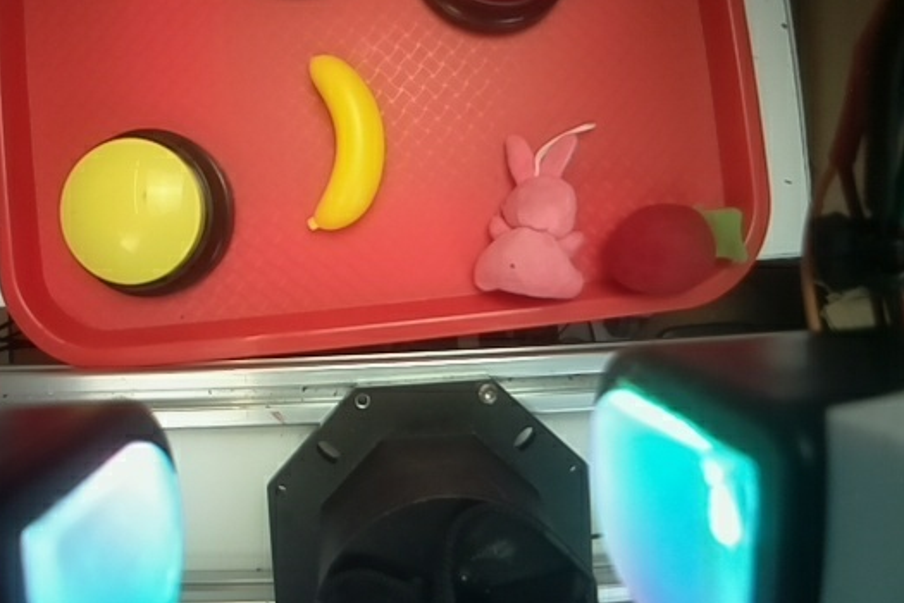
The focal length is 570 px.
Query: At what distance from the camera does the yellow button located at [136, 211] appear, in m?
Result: 0.265 m
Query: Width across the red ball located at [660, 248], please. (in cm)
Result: 5.5 cm
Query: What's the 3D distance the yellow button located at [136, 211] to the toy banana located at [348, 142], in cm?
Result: 10.5 cm
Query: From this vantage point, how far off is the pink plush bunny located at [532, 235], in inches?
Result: 10.7 in
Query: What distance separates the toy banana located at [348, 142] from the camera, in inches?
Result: 10.9 in
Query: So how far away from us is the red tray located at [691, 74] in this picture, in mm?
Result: 307 mm
